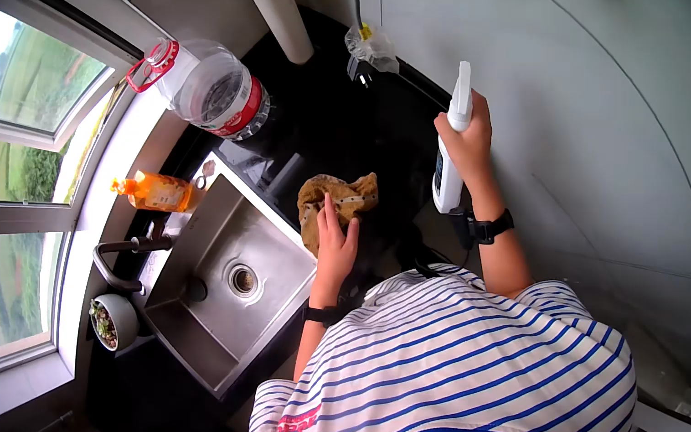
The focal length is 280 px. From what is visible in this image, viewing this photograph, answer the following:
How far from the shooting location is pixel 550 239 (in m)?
0.58

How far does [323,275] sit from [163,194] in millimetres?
468

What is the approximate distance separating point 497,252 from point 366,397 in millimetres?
281

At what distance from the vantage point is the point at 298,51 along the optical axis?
0.61m

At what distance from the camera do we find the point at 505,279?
0.36 m

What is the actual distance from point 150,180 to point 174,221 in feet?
0.72

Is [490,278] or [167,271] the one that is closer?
[490,278]

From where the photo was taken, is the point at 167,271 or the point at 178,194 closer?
the point at 178,194

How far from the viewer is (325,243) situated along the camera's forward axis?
0.48 m

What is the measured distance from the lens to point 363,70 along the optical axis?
0.42 m

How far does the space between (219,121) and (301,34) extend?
0.928 feet

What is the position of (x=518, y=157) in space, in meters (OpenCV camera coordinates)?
(0.376, -0.130, 0.519)

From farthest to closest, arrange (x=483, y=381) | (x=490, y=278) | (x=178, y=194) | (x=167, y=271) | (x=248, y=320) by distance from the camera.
(x=248, y=320) > (x=167, y=271) > (x=178, y=194) > (x=490, y=278) > (x=483, y=381)

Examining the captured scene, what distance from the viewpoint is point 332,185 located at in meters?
0.61

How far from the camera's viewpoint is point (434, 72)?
1.730 feet

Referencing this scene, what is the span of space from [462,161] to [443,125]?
0.182 feet

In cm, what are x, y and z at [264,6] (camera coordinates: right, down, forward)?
(-17.2, -43.0, 44.0)

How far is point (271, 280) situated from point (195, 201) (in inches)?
13.64

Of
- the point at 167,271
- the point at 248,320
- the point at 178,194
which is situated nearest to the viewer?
the point at 178,194

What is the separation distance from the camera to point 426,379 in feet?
0.65

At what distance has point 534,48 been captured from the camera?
0.36m

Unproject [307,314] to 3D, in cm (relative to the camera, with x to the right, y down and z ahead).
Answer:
(-6.4, 16.1, 44.1)

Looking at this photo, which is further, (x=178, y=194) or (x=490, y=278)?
(x=178, y=194)
